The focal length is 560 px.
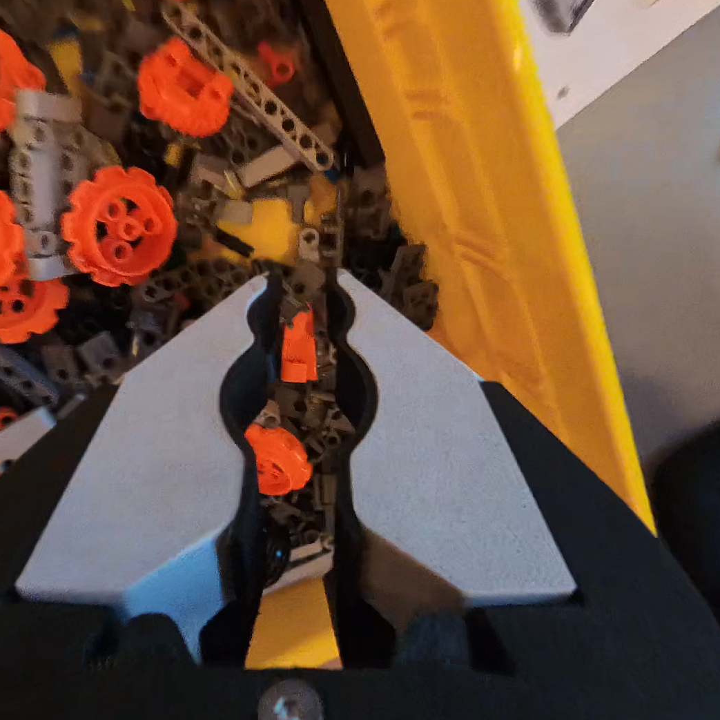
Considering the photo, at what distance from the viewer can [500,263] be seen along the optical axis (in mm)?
160

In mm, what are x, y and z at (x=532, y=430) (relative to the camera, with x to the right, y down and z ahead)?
(26, 10, 90)

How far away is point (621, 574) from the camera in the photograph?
0.231 feet

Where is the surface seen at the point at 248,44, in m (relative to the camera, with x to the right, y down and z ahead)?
(-0.038, -0.106, 0.178)

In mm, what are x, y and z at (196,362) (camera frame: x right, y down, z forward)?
(-30, 0, 99)

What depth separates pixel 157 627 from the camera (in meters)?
0.060

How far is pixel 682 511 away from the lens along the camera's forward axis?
0.313m

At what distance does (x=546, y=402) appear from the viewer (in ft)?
0.603

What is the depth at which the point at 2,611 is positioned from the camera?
6.0cm

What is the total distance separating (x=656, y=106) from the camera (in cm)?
23.1

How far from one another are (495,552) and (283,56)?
0.562ft

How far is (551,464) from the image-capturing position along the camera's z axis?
8.4cm

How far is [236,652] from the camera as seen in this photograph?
0.239 metres
